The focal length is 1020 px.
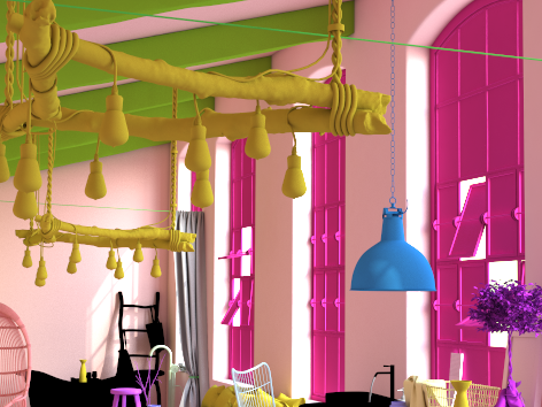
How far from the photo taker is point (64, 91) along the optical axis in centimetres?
947

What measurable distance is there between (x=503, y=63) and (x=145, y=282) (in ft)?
27.0

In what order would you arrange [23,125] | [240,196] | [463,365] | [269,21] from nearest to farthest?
[23,125] < [463,365] < [269,21] < [240,196]

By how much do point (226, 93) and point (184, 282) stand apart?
856 centimetres

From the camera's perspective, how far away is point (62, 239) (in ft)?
33.0

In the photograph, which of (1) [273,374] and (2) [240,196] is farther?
(2) [240,196]

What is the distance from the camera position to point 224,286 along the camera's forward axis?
12.1 metres

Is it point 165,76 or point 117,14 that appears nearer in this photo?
point 165,76

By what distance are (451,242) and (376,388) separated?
4.63ft

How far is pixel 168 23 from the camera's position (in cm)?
762

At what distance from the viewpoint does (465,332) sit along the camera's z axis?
707 cm

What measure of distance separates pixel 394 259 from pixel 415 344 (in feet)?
5.14

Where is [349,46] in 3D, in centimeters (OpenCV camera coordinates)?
(65, -131, 860)

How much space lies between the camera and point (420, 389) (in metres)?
6.27

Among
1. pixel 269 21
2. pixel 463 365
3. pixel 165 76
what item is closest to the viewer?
pixel 165 76

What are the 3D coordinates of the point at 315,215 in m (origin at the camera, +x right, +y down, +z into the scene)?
(0.42, 0.12, 9.72)

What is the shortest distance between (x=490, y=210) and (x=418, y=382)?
129 centimetres

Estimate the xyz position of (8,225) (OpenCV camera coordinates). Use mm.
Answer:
(-3520, 300, 13515)

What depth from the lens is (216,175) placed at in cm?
1221

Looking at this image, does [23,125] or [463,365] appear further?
[463,365]

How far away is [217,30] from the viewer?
26.6 feet

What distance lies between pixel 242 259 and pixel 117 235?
3.21 m

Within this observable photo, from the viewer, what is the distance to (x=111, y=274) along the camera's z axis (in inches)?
548
